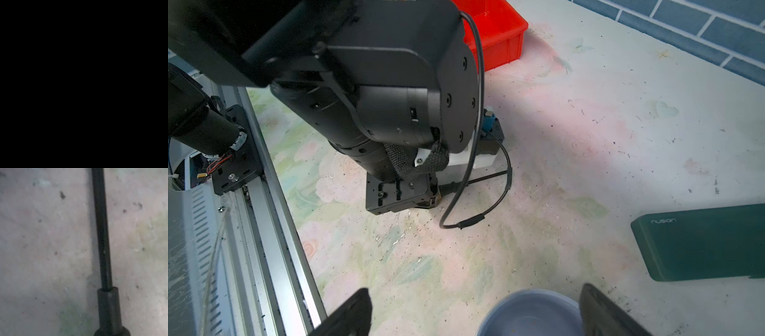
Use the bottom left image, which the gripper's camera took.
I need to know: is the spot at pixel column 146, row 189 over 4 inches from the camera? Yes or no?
No.
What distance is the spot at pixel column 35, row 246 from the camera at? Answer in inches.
Somewhere near 3.0 inches.
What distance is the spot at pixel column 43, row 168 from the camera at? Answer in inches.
2.8 inches or so.
